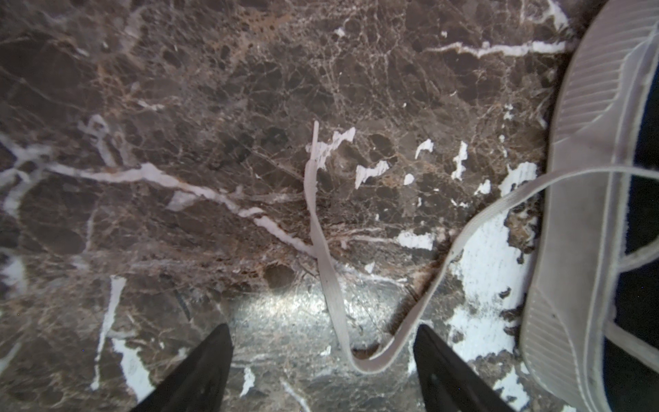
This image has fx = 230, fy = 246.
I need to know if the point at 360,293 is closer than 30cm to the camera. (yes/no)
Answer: Yes
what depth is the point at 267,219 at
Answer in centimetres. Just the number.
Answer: 11.8
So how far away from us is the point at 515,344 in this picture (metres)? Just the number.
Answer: 0.163
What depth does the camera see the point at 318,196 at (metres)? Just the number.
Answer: 0.121
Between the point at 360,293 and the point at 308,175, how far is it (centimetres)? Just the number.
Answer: 7.0
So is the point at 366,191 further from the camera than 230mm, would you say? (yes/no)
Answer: No
